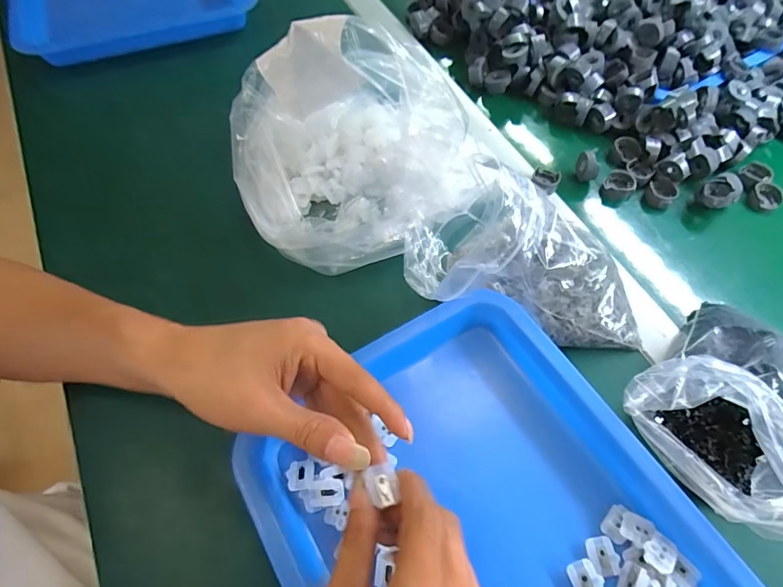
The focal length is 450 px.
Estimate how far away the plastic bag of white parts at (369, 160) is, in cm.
36.0
